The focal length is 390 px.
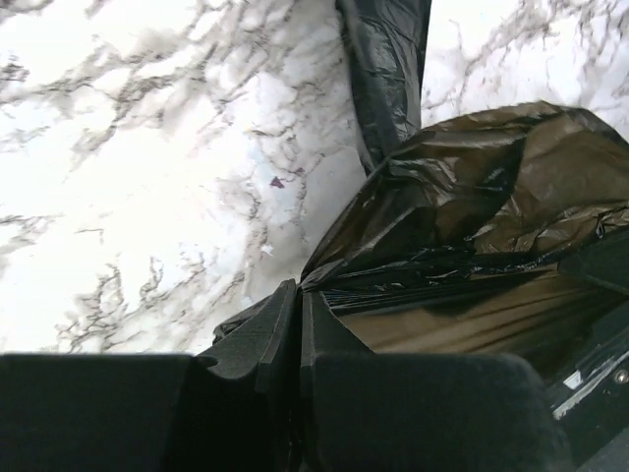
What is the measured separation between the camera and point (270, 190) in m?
0.264

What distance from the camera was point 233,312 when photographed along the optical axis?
0.270 m

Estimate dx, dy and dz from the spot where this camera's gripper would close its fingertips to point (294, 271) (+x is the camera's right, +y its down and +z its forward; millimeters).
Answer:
(-10, 3, 124)

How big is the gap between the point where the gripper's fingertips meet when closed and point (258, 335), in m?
0.059

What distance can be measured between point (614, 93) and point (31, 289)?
44.5 centimetres

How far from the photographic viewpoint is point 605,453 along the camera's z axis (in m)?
0.336

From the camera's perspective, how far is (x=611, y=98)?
0.299m

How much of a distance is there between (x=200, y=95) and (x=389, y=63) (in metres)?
0.123

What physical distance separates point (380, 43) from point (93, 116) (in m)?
0.187

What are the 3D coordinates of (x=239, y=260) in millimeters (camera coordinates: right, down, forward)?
(-54, 13, 266)

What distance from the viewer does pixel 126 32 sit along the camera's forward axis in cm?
23.8

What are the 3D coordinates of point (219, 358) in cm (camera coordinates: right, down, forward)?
(-1.9, 2.3, 7.6)

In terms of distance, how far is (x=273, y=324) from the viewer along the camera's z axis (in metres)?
0.099

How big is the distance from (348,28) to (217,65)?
90 millimetres

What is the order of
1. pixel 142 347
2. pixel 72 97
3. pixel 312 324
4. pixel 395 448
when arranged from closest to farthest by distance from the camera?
1. pixel 395 448
2. pixel 312 324
3. pixel 72 97
4. pixel 142 347

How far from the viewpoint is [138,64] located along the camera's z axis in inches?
9.47

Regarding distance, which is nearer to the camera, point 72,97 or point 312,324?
point 312,324

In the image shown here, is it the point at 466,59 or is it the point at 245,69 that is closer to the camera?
the point at 245,69

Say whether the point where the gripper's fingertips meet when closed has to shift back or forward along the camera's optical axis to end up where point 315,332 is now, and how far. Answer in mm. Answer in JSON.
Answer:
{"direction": "back", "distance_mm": 57}

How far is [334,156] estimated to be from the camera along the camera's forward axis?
26.8cm

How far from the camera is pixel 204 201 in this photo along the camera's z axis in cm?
25.7

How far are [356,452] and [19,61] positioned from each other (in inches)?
11.77

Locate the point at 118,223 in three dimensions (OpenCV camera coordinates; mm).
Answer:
(-130, -11, 250)

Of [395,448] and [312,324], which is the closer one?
[395,448]

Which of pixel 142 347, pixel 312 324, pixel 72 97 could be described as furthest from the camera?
pixel 142 347

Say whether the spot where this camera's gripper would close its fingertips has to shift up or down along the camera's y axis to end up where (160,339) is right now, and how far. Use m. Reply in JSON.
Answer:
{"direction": "down", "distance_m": 0.049}

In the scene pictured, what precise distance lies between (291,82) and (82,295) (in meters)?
0.198
